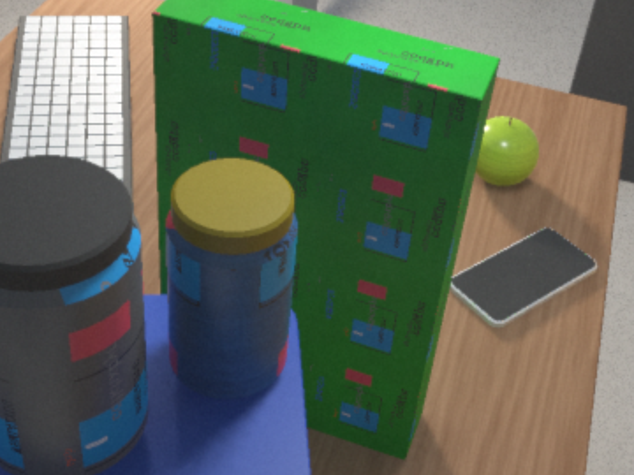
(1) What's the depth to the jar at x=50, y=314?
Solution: About 431 millimeters.
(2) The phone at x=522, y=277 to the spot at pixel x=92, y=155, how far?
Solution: About 447 millimeters.
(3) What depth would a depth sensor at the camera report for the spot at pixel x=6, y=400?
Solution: About 470 millimeters.
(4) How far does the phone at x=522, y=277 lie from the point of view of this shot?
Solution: About 960 millimeters.
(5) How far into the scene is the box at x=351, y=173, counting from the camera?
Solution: About 644 millimeters.
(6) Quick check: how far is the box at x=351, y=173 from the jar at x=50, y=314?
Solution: About 261 millimeters.
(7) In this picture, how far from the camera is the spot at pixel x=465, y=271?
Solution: About 960 millimeters.
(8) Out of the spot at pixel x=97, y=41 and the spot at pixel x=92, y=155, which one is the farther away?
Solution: The spot at pixel x=97, y=41.
